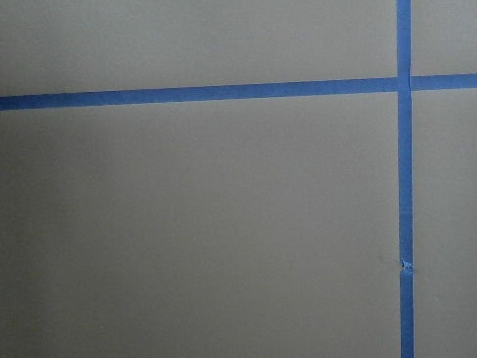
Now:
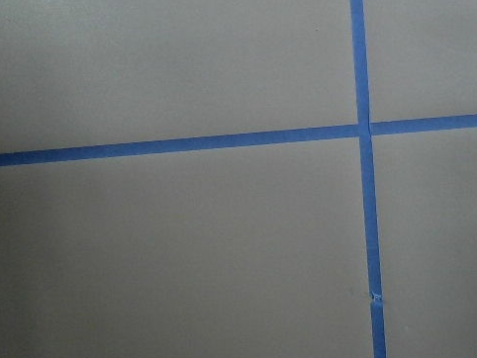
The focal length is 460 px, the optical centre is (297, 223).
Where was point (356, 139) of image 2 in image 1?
[394, 94]
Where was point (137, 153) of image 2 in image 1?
[156, 101]
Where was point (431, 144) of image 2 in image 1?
[475, 103]
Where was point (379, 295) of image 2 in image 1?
[410, 263]
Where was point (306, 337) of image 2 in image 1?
[329, 305]
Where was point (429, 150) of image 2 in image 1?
[472, 109]
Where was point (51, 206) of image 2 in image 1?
[63, 155]
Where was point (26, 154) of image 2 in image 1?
[36, 98]
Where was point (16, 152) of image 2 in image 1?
[25, 95]
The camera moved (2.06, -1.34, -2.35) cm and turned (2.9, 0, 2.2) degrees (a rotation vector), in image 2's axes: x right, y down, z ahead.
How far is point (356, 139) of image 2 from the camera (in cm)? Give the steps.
Match in image 1: (394, 94)
Lens distortion: small
Corrected for the turn = (394, 94) rotated by (-2.9, 0, -2.2) degrees = (388, 115)
Parallax in x = 388 - 356 = 32 px
Pixels from centre = 388 - 297 = 91 px
Depth = (focal length * move right - pixels from centre * move ahead) / parallax = (460 * 2.06 - 91 * (-2.35)) / 32 = (947.6 - (-213.85)) / 32 = 1161.45 / 32 = 36.3 cm
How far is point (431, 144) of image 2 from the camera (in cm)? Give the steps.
Match in image 1: (475, 103)
Lens distortion: small
Corrected for the turn = (475, 103) rotated by (-2.9, 0, -2.2) degrees = (469, 121)
Parallax in x = 469 - 431 = 38 px
Pixels from centre = 469 - 297 = 172 px
Depth = (focal length * move right - pixels from centre * move ahead) / parallax = (460 * 2.06 - 172 * (-2.35)) / 38 = (947.6 - (-404.2)) / 38 = 1351.8 / 38 = 35.6 cm
